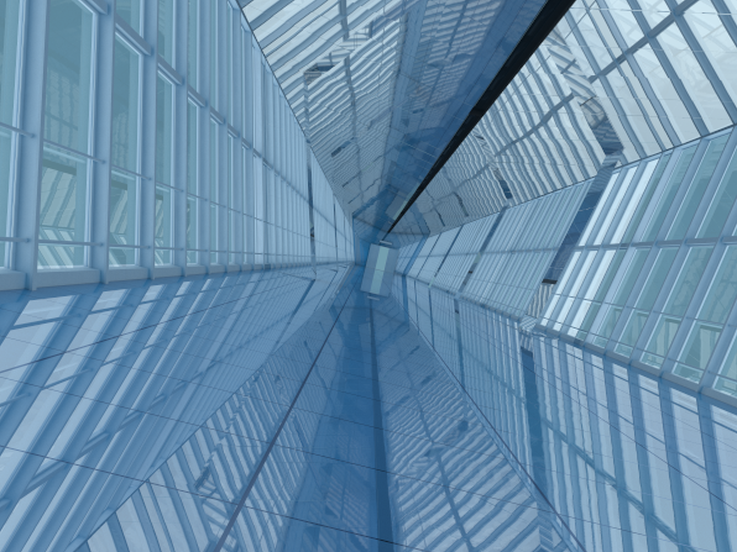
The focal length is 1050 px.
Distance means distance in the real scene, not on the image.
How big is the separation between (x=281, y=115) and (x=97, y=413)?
2032 centimetres

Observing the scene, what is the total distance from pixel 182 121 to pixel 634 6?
19.2 ft

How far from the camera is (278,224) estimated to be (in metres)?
23.8

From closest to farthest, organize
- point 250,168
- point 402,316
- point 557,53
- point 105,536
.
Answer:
point 105,536 < point 557,53 < point 402,316 < point 250,168

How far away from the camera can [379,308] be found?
17697 mm

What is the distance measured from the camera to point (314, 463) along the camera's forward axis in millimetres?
3897

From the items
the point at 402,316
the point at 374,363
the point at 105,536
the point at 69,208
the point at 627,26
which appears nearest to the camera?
the point at 105,536

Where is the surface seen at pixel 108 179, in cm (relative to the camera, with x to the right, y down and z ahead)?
(-221, -81, 928)

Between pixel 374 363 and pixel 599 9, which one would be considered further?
pixel 599 9

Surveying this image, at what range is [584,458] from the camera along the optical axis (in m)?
5.68

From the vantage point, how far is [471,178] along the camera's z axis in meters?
34.2

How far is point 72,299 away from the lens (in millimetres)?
7355

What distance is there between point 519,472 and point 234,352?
2306 millimetres

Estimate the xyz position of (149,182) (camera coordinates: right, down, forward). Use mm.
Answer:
(-2279, -959, 11311)

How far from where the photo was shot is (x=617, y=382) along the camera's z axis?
1309cm

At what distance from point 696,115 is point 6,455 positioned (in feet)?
55.3

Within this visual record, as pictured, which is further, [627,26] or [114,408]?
[627,26]

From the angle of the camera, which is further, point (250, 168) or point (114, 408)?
point (250, 168)

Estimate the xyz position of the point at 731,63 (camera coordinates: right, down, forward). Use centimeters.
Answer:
(470, -260, 1331)

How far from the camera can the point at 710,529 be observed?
4.53 meters

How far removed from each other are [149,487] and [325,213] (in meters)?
40.0

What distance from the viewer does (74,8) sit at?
2642cm

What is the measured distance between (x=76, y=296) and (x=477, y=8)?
6.27 m
